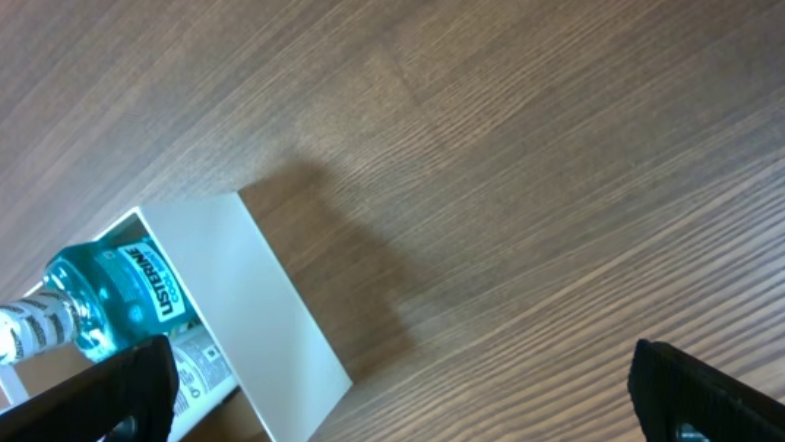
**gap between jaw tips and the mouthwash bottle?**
25.0 centimetres

